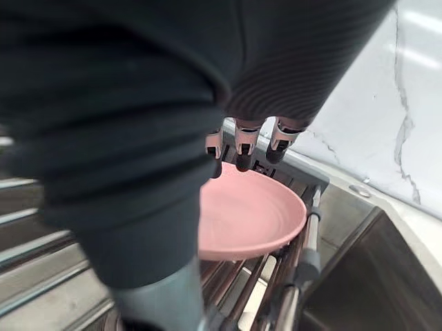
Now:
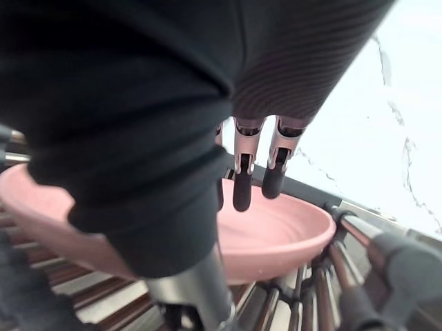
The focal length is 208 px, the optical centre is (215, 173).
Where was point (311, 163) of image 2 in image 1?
[316, 135]
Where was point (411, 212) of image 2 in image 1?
[396, 182]
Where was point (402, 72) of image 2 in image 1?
[415, 50]
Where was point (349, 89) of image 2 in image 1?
[361, 65]
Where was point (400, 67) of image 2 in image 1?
[414, 44]
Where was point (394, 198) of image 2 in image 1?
[383, 170]
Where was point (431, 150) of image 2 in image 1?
[426, 129]
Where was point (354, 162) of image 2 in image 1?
[354, 136]
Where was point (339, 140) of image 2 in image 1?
[343, 115]
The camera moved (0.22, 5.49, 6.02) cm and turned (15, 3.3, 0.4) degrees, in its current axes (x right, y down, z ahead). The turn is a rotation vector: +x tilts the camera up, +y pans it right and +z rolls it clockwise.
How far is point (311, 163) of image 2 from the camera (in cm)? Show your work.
In image 1: (316, 135)
Lens distortion: small
With the camera's turn undone = (316, 135) rotated by (-15, -3.3, -0.4) degrees = (300, 190)
Shift in y = 190 - 163 = 27 px
Pixels from centre = 190 - 173 = 17 px
Depth = (focal length · move down - pixels from centre · move ahead) / shift = (208 · 5.49 - 17 · 6.02) / 27 = (1141.92 - 102.34) / 27 = 1039.58 / 27 = 38.5 cm
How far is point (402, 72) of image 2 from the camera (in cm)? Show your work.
In image 1: (415, 50)
Lens distortion: too large to triangulate
Estimated depth ≈ 33.8 cm
